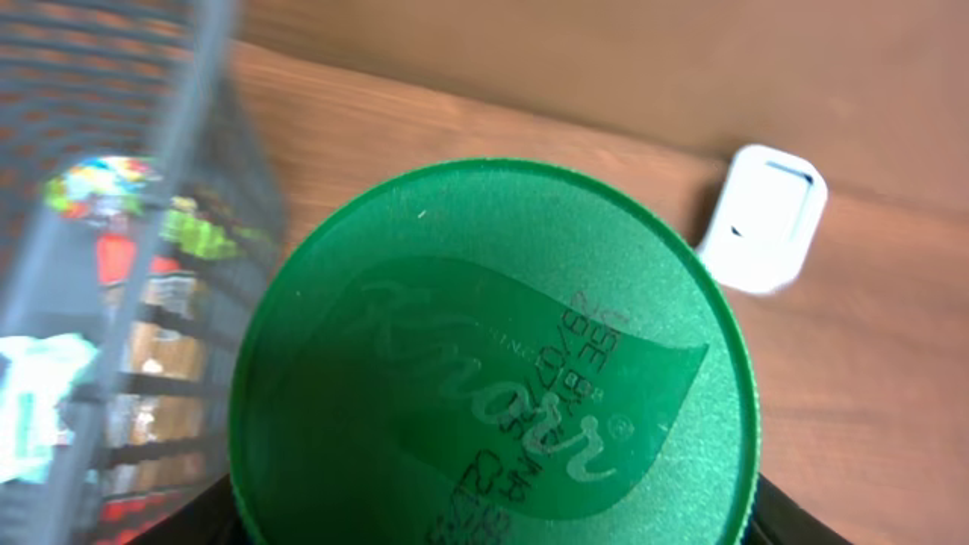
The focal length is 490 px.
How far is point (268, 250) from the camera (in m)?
0.454
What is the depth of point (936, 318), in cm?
55.4
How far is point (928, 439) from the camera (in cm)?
51.4
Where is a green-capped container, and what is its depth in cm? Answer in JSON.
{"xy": [495, 394], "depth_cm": 6.1}
